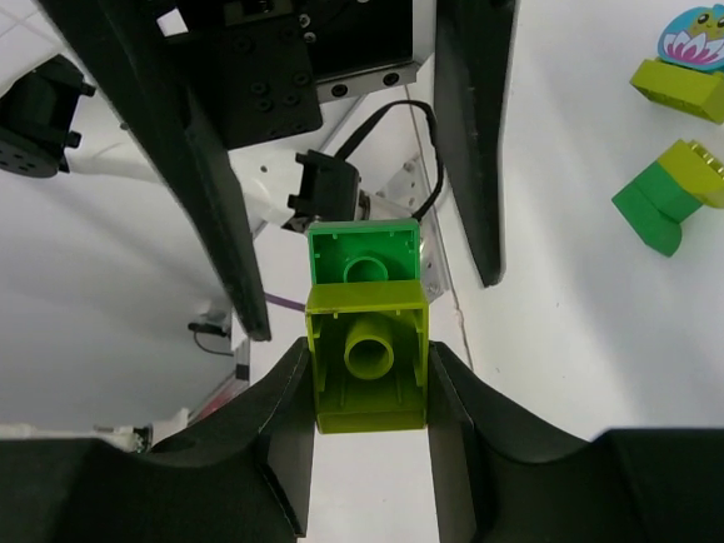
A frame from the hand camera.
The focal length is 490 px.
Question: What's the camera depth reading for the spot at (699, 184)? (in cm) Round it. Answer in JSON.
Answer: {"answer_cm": 30}

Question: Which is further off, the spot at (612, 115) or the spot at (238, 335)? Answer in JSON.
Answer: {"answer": "spot at (238, 335)"}

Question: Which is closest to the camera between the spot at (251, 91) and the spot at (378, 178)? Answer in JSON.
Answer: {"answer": "spot at (251, 91)"}

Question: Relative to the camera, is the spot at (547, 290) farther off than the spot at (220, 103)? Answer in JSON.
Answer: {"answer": true}

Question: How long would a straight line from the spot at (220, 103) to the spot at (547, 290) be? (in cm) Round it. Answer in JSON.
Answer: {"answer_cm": 33}

